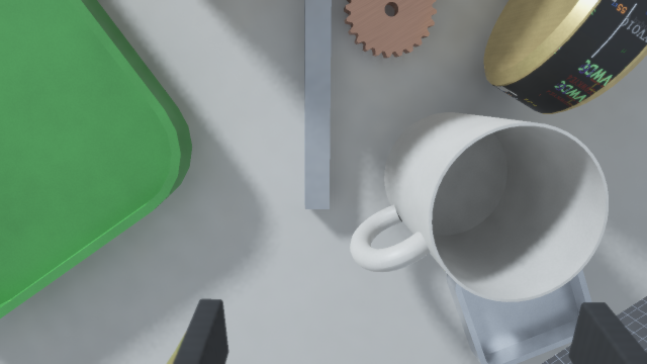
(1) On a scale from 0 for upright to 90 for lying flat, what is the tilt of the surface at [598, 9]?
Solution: around 73 deg
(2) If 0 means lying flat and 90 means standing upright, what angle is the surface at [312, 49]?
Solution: around 0 deg
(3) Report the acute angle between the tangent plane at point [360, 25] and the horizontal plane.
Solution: around 0 deg
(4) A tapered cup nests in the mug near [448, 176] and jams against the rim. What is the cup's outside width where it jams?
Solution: around 2.7 inches
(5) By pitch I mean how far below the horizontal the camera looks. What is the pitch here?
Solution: around 78 deg
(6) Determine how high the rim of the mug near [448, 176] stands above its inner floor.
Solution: around 3.3 inches
